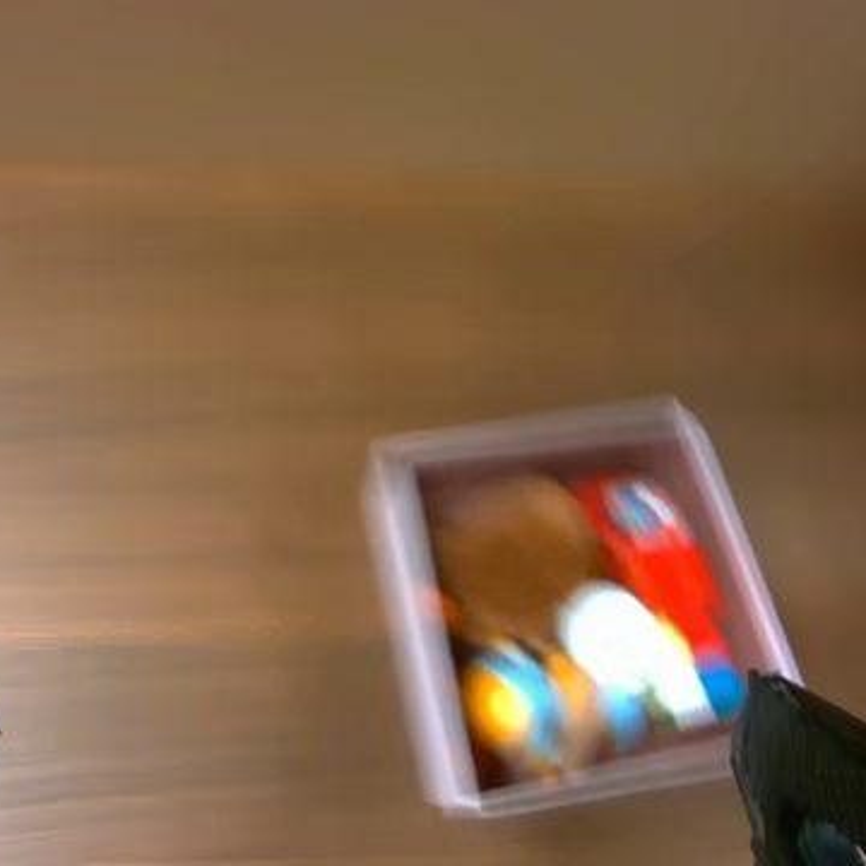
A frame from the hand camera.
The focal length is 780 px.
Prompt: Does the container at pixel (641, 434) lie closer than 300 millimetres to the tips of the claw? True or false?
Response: false

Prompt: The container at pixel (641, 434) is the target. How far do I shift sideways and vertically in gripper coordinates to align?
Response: 169 millimetres right, 140 millimetres down

